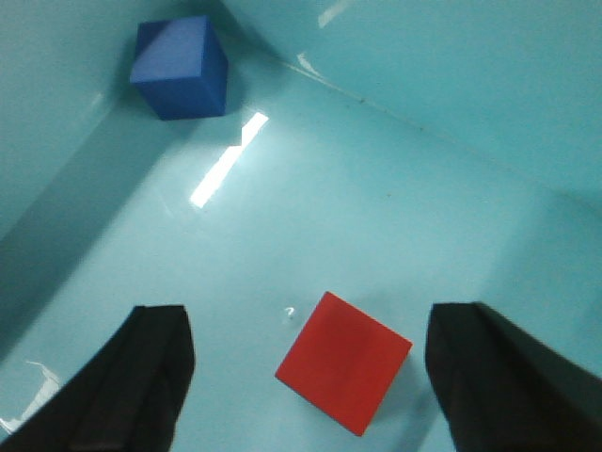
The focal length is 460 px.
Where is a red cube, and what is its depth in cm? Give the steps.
Pixel: (343, 360)
Edge pixels: (299, 336), (387, 390)
Size in pixels = sqrt((387 - 299)**2 + (390 - 336)**2) = 103 px
Physical size ~ 3.5 cm
Distance = focal length * physical size / size in pixels = 460 * 3.5 / 103 = 15.6 cm
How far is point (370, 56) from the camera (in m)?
0.21
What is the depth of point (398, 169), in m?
0.22
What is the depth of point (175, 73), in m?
0.22
